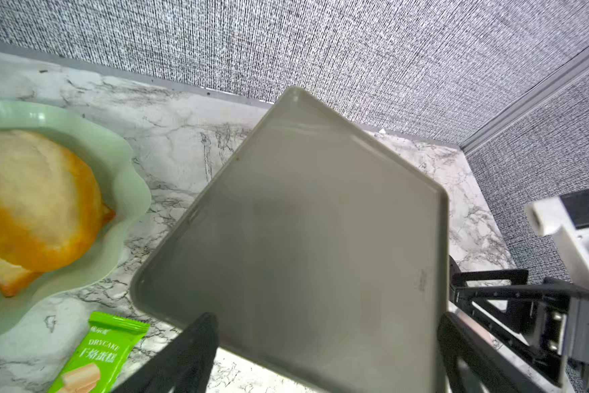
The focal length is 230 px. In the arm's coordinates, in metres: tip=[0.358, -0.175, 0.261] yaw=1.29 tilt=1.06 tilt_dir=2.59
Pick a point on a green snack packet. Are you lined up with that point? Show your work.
Green snack packet: pixel (89, 373)
Where the gripper would land, going straight down: (283, 324)
Gap right in the image ≈ -0.132 m
Gap up in the image ≈ -0.035 m
Image right, in the arm's axes = (cos(yaw), sin(yaw)) = (cos(1.29), sin(1.29)) = (0.277, 0.961)
Image up, in the arm's axes = (-sin(yaw), cos(yaw)) = (-0.961, 0.277)
Move = gap right × image right + gap up × image up = -0.132 × (0.277, 0.961) + (-0.035) × (-0.961, 0.277) = (-0.003, -0.137) m
Target = tip + move = (0.358, -0.175) + (-0.003, -0.137) = (0.355, -0.312) m
Distance to move = √((-0.003)² + (-0.137)²) = 0.137 m
Lined up (within 0.02 m)? 0.137 ≥ 0.02, so no
